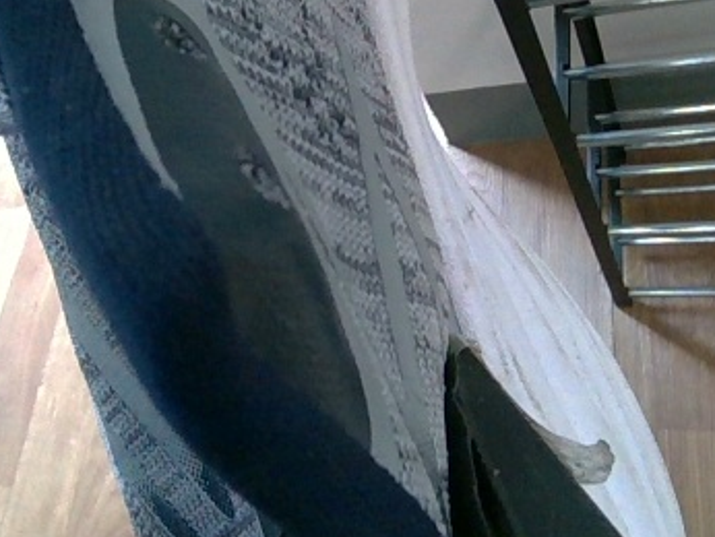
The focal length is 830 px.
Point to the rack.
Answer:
[585,79]

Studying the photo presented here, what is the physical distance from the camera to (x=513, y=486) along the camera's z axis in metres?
0.07

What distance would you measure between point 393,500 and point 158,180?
0.108ft

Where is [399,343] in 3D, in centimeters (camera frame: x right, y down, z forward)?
(0.4, 0.8, 8.8)

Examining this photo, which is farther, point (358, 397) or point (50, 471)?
point (50, 471)

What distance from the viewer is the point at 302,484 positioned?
0.07 metres

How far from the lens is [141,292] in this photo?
0.06 metres

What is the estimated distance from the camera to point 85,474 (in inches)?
41.06

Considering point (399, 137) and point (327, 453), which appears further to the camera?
point (399, 137)

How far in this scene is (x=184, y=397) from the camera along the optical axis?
66 millimetres

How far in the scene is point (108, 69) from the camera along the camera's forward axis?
65 millimetres

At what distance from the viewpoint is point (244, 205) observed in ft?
0.24

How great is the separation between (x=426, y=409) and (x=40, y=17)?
0.166 ft

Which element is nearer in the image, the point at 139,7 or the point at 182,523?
the point at 139,7

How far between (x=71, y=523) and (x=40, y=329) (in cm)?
30.5

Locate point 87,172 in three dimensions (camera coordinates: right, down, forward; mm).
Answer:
(-21, -8, 64)

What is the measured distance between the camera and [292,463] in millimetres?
68
